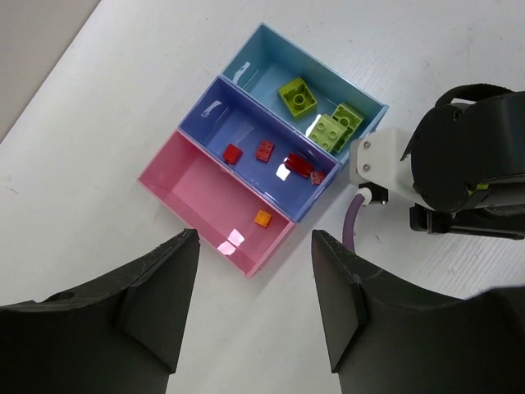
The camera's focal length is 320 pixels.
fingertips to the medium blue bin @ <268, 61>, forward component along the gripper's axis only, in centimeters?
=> 31.1 cm
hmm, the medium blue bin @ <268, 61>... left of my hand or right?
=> right
